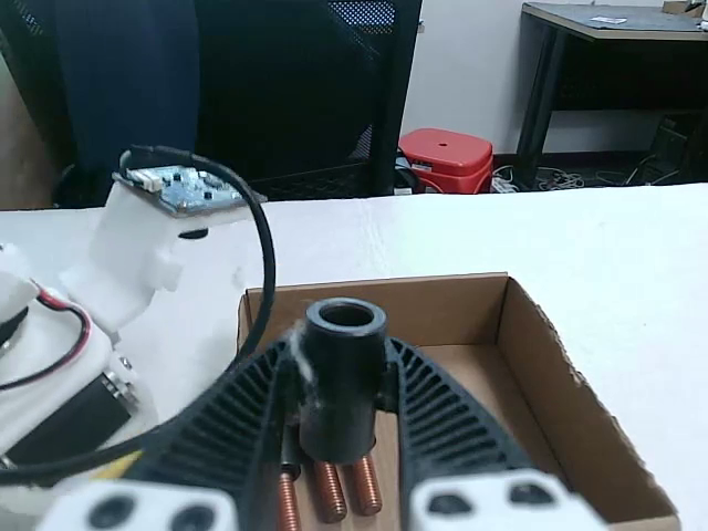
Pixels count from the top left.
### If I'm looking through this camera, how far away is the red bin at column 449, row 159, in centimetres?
122.2 cm

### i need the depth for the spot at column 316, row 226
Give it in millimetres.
417 mm

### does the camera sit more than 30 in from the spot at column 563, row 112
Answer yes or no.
yes

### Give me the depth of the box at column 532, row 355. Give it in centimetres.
25.7 cm

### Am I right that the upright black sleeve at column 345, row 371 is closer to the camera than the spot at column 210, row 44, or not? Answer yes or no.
yes

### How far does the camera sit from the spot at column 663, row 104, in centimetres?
172.5 cm

